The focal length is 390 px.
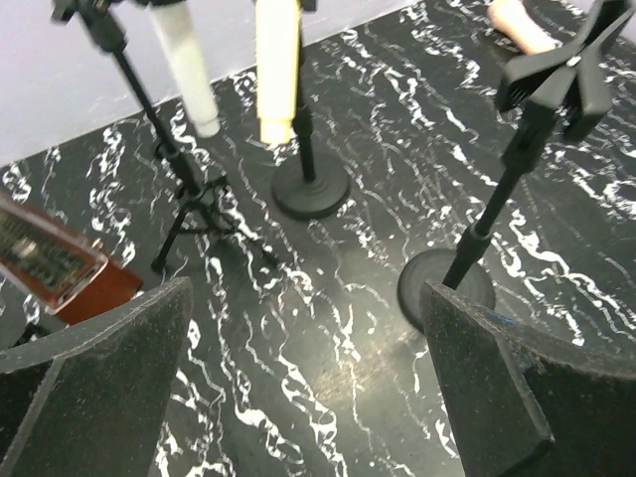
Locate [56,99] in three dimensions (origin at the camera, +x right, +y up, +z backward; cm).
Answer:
(-38.8, 21.6, -58.7)

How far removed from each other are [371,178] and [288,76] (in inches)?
10.36

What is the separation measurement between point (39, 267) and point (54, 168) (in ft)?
0.97

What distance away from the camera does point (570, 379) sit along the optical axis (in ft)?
0.21

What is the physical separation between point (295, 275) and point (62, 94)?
45.8 centimetres

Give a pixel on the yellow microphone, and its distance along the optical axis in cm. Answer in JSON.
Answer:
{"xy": [276, 70], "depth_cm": 30.4}

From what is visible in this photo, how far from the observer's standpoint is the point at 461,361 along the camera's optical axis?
11.0 centimetres

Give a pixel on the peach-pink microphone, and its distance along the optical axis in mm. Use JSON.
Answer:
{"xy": [522, 20], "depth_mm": 630}

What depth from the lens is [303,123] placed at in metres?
0.43

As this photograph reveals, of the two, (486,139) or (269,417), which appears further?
(486,139)

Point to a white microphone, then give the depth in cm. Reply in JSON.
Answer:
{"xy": [185, 68], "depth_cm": 36.3}

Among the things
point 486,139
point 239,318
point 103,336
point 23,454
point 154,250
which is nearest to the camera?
point 23,454

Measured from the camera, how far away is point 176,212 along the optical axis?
1.796ft

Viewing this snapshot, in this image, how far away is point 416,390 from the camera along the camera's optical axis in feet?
1.34

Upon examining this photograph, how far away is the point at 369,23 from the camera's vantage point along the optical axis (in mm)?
721

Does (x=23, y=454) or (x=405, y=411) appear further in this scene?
(x=405, y=411)

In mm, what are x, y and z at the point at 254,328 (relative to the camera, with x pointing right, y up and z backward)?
(-65, -101, -455)

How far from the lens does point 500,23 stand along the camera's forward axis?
2.141 ft

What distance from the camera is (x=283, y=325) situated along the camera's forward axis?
1.488ft

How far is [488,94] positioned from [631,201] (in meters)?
0.25
